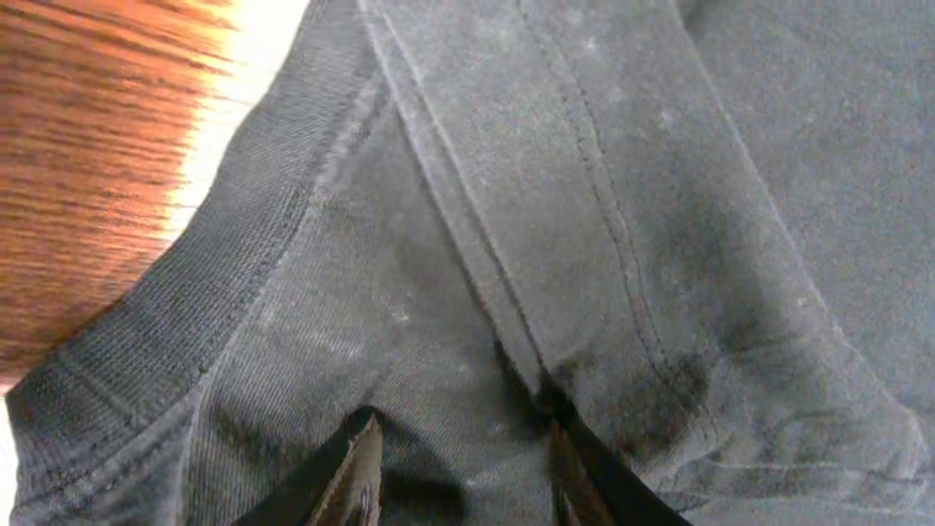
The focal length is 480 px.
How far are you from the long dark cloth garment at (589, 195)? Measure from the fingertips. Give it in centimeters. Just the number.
5.7
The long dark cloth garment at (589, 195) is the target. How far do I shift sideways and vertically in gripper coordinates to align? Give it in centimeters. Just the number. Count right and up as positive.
2.8, 4.0
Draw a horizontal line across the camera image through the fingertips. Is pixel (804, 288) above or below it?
above
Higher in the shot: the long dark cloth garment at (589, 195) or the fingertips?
the long dark cloth garment at (589, 195)
